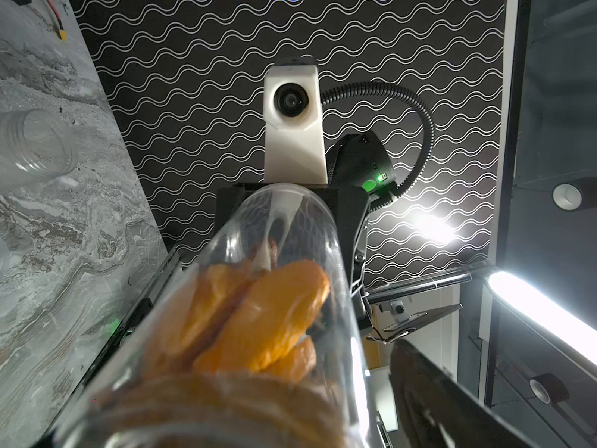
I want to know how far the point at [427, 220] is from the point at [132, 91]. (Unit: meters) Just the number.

0.821

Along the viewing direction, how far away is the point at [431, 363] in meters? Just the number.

0.082

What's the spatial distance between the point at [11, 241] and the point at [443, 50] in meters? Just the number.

0.854

